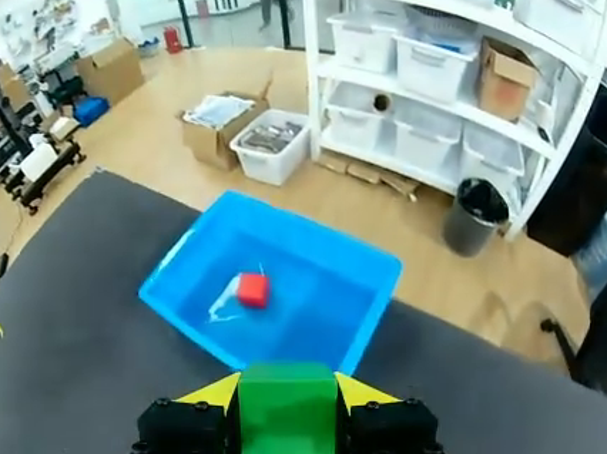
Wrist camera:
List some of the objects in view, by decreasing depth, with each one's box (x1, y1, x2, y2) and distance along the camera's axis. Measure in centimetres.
red fire extinguisher: [164, 26, 182, 54]; 263.1 cm
cardboard box: [76, 38, 144, 105]; 198.7 cm
cardboard box: [177, 83, 269, 171]; 143.2 cm
white plastic storage bin: [229, 110, 311, 185]; 138.2 cm
white plastic storage bin: [326, 83, 390, 148]; 123.1 cm
black trash can: [443, 179, 509, 258]; 113.0 cm
white plastic storage bin: [393, 98, 462, 169]; 111.9 cm
white metal shelf: [318, 57, 556, 158]; 107.2 cm
white plastic storage bin: [460, 122, 524, 198]; 103.5 cm
white plastic storage bin: [328, 11, 405, 74]; 92.9 cm
white plastic storage bin: [395, 34, 479, 102]; 82.8 cm
cardboard box: [477, 37, 537, 121]; 71.6 cm
blue plastic bin: [140, 192, 402, 374]; 35.2 cm
red cube: [237, 273, 269, 309]; 32.4 cm

